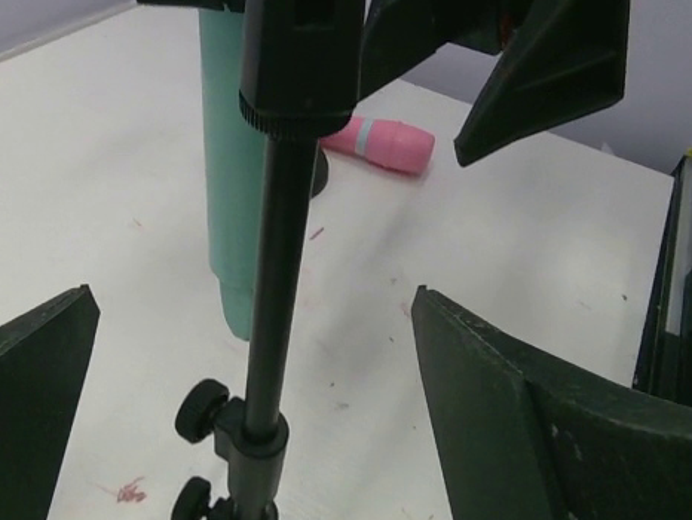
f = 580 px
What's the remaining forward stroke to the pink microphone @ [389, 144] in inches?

roughly 13.3in

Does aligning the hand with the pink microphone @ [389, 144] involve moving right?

yes

